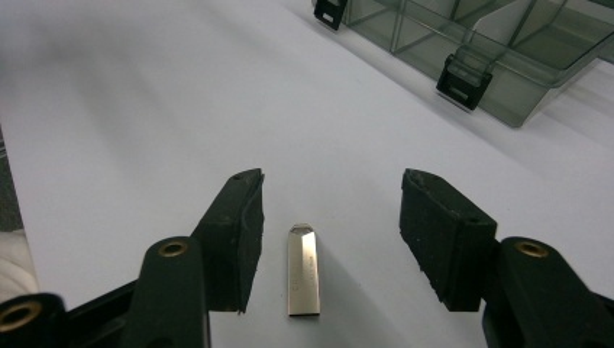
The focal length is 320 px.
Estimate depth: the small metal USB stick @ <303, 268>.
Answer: It's about 13.2 cm away.
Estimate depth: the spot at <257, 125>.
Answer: It's about 18.7 cm away.
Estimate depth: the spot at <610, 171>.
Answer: It's about 16.3 cm away.
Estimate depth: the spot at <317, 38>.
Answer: It's about 24.1 cm away.
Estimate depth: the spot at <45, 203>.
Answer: It's about 15.6 cm away.
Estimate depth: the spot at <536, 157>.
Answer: It's about 16.9 cm away.
